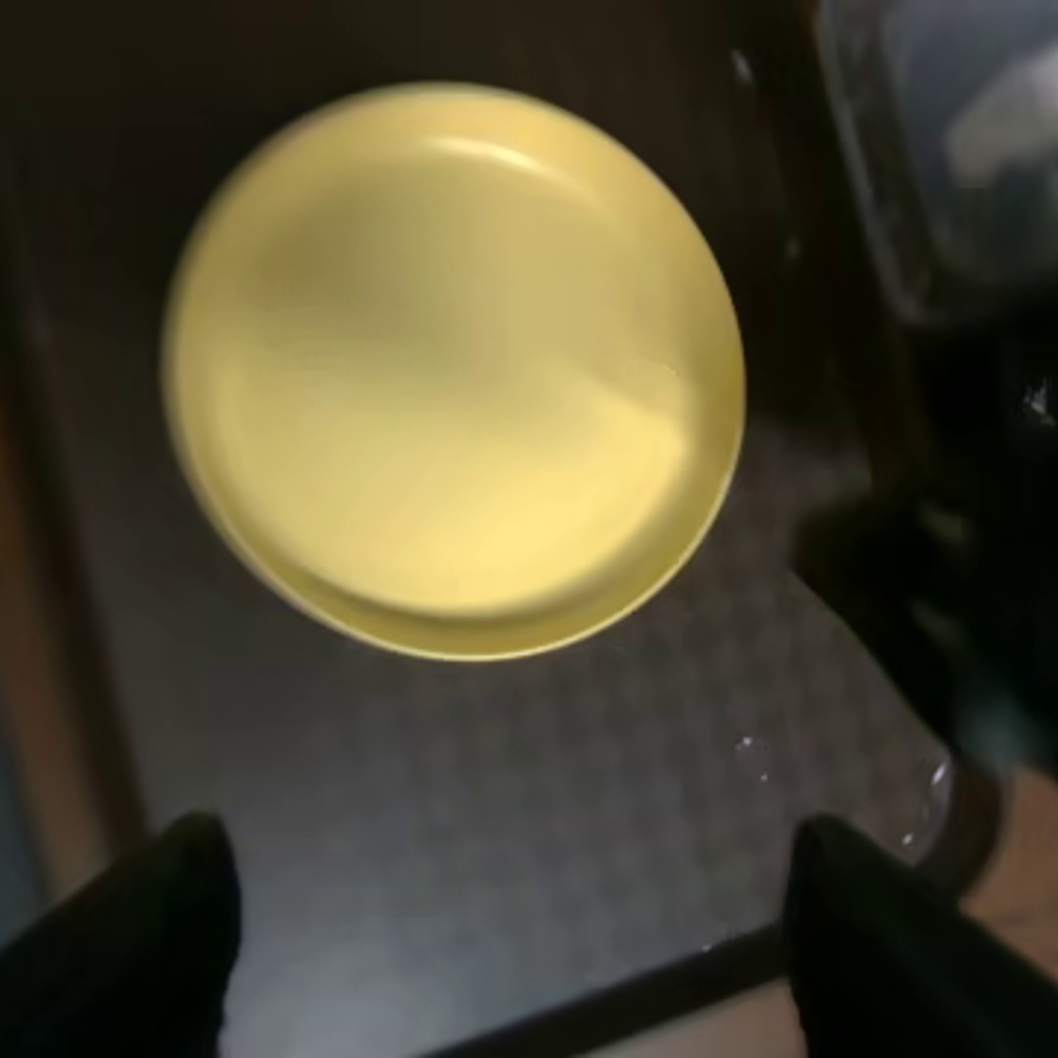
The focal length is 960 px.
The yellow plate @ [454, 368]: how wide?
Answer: 19.4 cm
